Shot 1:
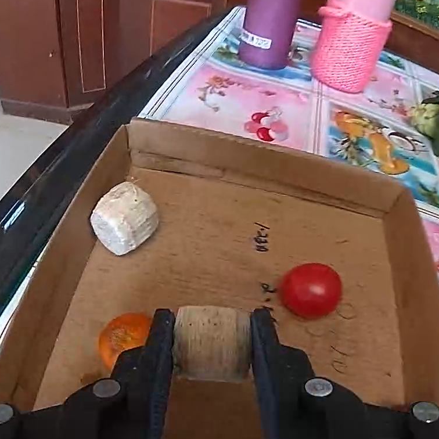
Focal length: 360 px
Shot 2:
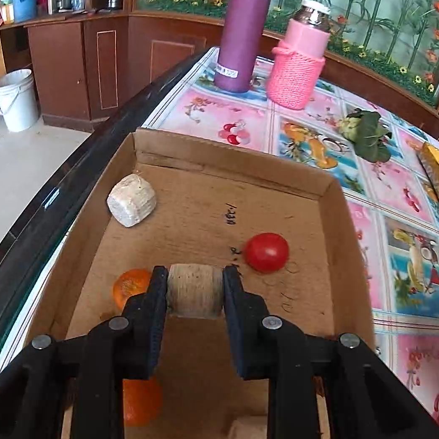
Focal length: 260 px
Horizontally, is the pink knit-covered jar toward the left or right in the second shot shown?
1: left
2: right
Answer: 2
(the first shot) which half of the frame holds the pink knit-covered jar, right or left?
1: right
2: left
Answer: 1
